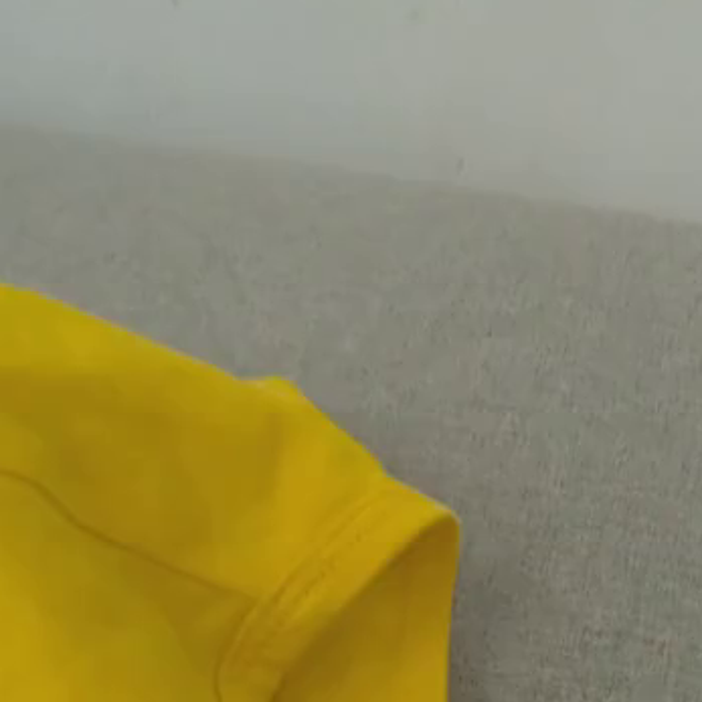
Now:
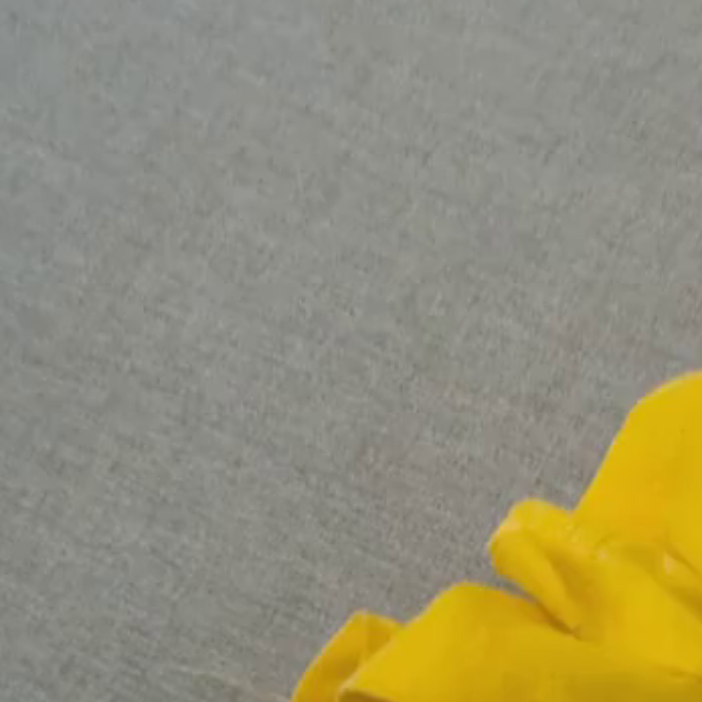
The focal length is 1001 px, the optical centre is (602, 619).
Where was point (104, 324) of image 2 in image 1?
out of view
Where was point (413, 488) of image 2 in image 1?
out of view
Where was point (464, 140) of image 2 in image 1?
out of view
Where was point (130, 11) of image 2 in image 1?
out of view
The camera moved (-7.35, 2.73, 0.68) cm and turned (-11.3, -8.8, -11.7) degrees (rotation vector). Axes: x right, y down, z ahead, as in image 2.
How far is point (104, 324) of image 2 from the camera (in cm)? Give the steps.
Match in image 1: out of view, so can't triangulate
Depth ≈ 20.0 cm
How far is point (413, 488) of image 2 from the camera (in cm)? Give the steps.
Match in image 1: out of view, so can't triangulate
Depth ≈ 18.8 cm
